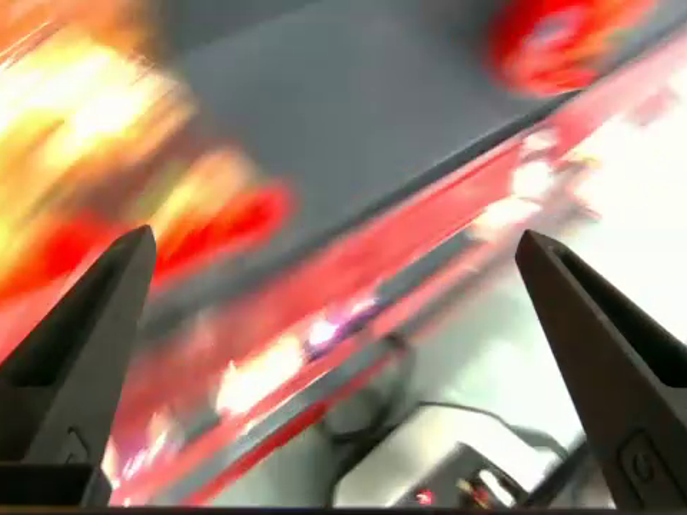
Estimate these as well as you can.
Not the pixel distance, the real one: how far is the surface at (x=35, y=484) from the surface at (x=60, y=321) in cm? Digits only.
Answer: 3.4
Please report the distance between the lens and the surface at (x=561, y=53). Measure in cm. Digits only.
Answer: 27.8
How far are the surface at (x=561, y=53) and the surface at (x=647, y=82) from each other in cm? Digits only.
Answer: 10.7
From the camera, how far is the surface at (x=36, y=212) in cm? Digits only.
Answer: 16.3
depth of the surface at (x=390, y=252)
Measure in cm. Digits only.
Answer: 25.7
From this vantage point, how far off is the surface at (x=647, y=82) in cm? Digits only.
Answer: 34.3
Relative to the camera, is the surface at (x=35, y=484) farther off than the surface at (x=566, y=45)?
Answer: no
